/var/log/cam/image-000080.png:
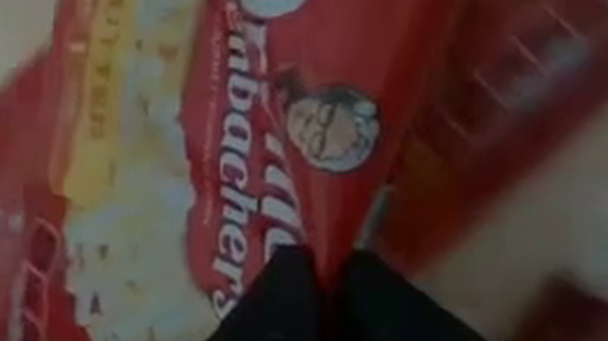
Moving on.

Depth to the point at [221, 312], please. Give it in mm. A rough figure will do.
About 119 millimetres
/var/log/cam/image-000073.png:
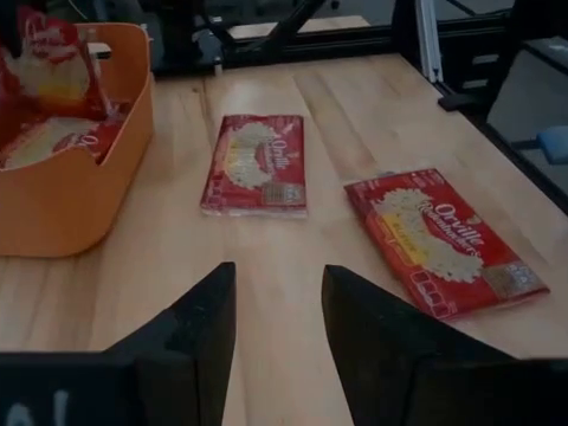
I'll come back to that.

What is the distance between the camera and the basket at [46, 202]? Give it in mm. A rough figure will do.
About 273 millimetres
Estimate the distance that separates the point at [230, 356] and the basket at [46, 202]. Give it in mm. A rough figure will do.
About 250 millimetres
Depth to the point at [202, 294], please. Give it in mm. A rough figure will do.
About 82 millimetres
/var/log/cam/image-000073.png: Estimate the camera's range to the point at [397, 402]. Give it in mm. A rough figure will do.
About 67 millimetres
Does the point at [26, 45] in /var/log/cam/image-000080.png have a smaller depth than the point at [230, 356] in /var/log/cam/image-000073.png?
No
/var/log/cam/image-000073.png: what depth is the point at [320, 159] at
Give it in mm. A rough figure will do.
About 448 millimetres
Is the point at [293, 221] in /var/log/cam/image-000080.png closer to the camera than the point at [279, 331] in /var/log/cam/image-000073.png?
Yes
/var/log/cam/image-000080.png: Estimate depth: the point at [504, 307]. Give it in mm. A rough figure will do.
About 159 millimetres
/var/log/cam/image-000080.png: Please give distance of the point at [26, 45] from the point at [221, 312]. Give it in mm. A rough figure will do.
About 127 millimetres
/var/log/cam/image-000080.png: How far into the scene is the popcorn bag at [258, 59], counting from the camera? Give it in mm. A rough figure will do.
About 110 millimetres
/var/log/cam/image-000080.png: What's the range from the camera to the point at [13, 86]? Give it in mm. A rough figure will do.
About 199 millimetres
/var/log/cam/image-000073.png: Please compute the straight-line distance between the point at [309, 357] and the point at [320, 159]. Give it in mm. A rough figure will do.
About 239 millimetres
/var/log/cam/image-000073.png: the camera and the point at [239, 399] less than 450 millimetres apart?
Yes
